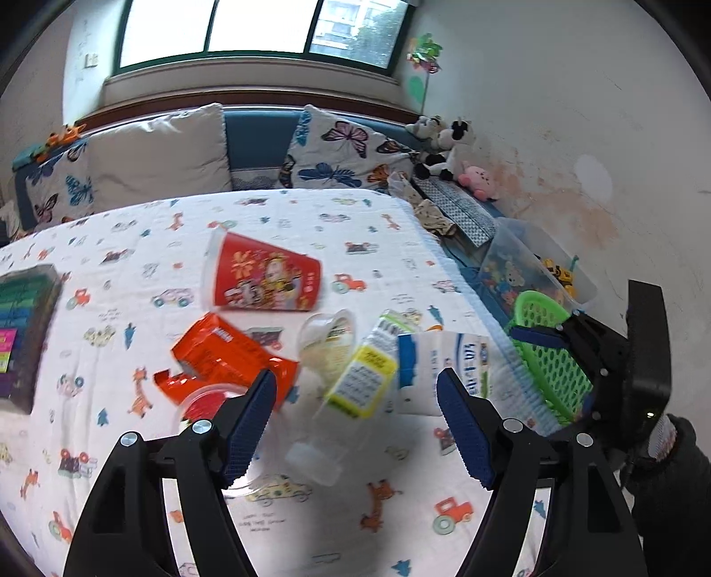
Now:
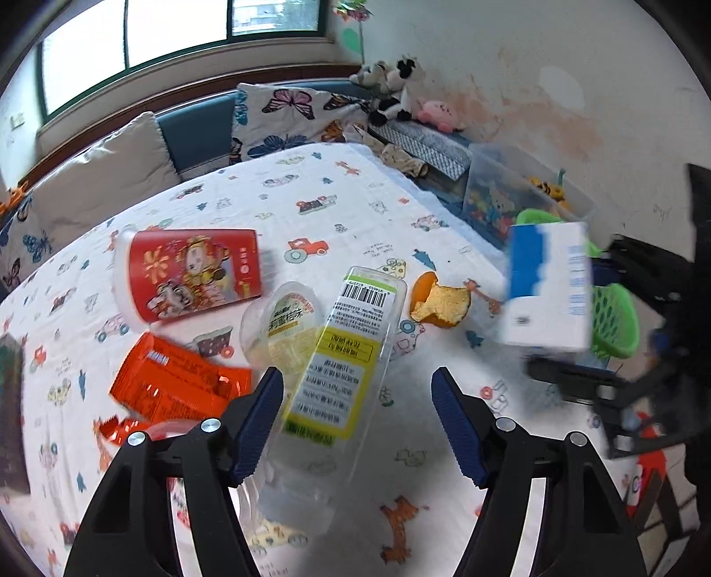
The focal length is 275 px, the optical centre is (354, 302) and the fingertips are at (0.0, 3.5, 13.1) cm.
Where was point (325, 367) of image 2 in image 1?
[360, 370]
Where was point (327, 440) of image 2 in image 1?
[354, 416]
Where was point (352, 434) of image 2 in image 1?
[370, 416]
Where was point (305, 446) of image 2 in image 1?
[338, 416]
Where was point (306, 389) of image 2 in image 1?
[346, 381]
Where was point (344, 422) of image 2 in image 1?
[367, 407]
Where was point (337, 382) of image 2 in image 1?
[366, 381]
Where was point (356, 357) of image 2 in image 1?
[382, 369]
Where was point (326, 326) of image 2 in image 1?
[364, 345]
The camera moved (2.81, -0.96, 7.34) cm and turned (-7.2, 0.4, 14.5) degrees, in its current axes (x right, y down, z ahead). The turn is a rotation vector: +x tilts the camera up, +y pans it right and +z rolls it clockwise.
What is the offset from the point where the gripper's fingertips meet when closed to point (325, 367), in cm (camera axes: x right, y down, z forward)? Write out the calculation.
In image 1: (360, 370)
Lens distortion: small
Without the rotation = (360, 370) rotated by (7.2, -0.4, -14.5) degrees = (370, 331)
Shift in x = 370 - 325 = 45 px
Pixels from centre = 370 - 354 = 16 px
Depth = (focal length · move right - pixels from centre · move ahead) / shift = (275 · 2.81 - 16 · 7.34) / 45 = (772.75 - 117.44) / 45 = 655.31 / 45 = 14.6 cm
Right of the camera ≈ -1.6 cm
Down from the camera ≈ 3.6 cm
From the fingertips = (right, down, depth) - fingertips = (-1.6, 3.6, 14.6) - (0.0, 3.5, 13.1) = (-1.6, 0.1, 1.5) cm
Would the fingertips close on that exact spot? maybe
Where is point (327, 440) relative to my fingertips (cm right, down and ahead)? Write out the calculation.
In image 1: (354, 416)
Lens distortion: small
Without the rotation = (354, 416) rotated by (7.2, -0.4, -14.5) degrees = (375, 374)
Shift in y = 374 - 440 = -66 px
Pixels from centre = 374 - 302 = 72 px
Depth = (focal length · move down - pixels from centre · move ahead) / shift = (275 · (-0.96) - 72 · 7.34) / (-66) = (-264 - 528.48) / (-66) = -792.48 / (-66) = 12.0 cm
Right of the camera ≈ -1.3 cm
Down from the camera ≈ 6.7 cm
From the fingertips = (right, down, depth) - fingertips = (-1.3, 6.7, 12.0) - (0.0, 3.5, 13.1) = (-1.3, 3.2, -1.1) cm
Would the fingertips close on that exact spot? no
